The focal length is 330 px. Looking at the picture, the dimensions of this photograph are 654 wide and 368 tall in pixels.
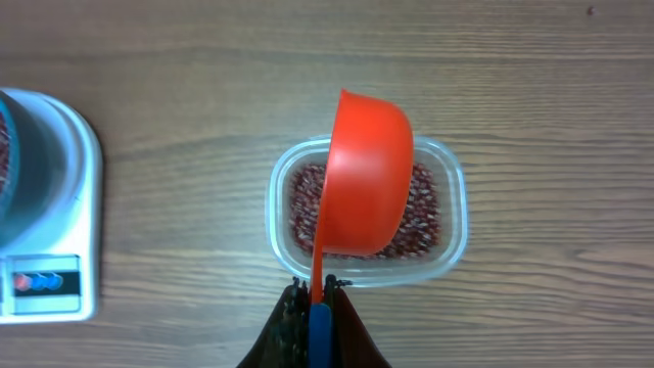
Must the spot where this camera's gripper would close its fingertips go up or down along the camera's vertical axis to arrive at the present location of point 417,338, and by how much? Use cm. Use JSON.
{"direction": "down", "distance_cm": 11.7}

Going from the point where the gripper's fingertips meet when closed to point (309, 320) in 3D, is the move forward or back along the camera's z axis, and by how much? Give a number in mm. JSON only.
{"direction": "back", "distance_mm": 25}

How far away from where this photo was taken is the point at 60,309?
12.27 inches

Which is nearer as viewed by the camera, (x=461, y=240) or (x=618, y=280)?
(x=461, y=240)

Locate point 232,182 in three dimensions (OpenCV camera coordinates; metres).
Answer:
(-0.094, 0.000, 0.341)

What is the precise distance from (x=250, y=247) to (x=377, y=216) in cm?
24.9

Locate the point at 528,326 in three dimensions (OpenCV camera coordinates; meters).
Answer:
(0.200, 0.141, 0.320)

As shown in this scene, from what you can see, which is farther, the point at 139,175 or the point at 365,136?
the point at 139,175

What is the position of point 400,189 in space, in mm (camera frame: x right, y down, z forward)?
(25, 2, 109)

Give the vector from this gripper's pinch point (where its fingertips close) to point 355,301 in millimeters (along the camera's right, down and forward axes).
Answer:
(31, 81, 230)

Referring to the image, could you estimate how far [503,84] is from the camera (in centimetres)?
35.2

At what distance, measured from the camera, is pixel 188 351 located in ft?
1.051

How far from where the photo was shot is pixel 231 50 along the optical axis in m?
0.359

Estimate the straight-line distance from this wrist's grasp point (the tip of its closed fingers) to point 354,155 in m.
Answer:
0.045

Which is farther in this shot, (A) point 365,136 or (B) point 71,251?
(B) point 71,251

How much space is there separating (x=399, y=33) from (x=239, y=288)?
31.7 cm

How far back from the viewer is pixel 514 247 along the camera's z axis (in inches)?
12.99

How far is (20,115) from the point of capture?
25.8cm

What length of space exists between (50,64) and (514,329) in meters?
0.557

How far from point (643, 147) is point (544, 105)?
109 millimetres

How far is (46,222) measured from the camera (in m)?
0.305

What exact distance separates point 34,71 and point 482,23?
493 mm

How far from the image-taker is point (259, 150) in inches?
13.57

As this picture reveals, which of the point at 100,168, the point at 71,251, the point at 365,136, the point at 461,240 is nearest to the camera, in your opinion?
the point at 365,136

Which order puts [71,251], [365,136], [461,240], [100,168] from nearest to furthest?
[365,136]
[461,240]
[71,251]
[100,168]

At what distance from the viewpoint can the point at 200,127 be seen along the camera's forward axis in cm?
34.8

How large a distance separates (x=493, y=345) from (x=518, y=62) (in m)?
0.292
